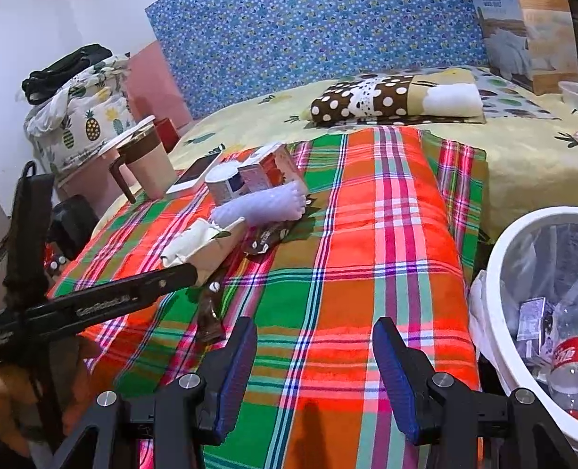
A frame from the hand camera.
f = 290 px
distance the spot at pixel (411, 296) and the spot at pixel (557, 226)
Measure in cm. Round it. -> 19 cm
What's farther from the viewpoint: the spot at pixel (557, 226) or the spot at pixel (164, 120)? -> the spot at pixel (164, 120)
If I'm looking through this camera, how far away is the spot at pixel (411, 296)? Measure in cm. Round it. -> 19 cm
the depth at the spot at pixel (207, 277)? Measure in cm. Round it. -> 26 cm
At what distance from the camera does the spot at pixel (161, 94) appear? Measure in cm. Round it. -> 147 cm
